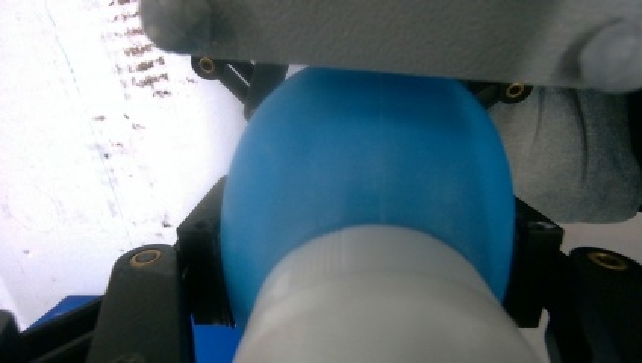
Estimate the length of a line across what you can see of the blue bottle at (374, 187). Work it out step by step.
Real size ~ 6.5 cm
Opposite edges: (223, 203), (509, 173)
Apparent size = sqrt((509 - 223)**2 + (203 - 173)**2) = 288 px
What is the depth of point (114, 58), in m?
0.24
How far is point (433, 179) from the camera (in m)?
0.07
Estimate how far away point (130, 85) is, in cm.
25.2
